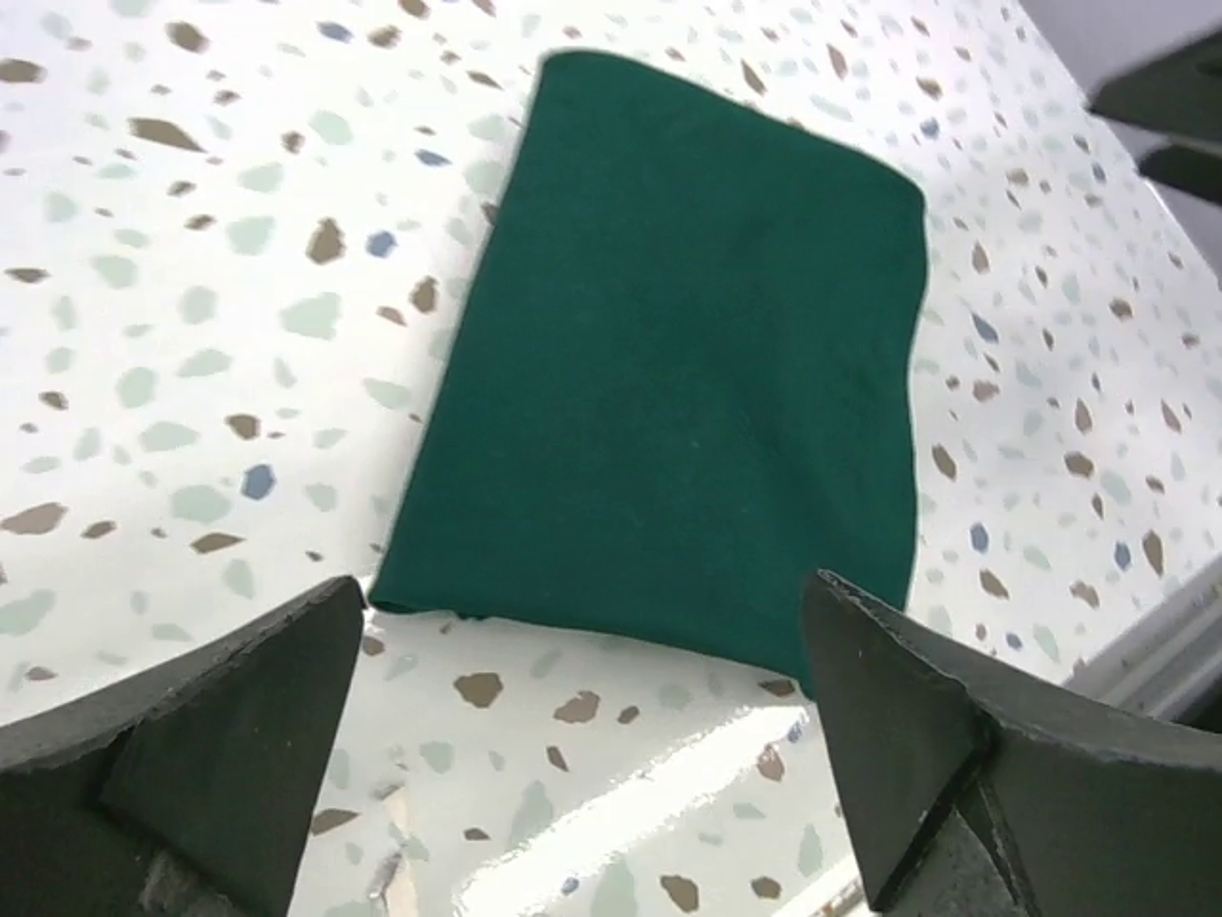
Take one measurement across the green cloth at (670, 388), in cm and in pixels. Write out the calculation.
Physical size ≈ 20.8 cm
Edge pixels: (462, 321), (914, 468)
Size in pixels = √((914 − 462)² + (468 − 321)²) = 475 px
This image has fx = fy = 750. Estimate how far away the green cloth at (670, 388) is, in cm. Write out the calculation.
Distance from the camera = focal length × physical size / size in pixels = 750 × 20.8 / 475 = 32.8 cm
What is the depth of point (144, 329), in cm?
32.0
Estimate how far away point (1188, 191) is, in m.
0.338
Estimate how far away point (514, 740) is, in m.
0.309
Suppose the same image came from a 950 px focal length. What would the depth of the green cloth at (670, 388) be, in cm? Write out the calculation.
Distance from the camera = focal length × physical size / size in pixels = 950 × 20.8 / 475 = 41.6 cm
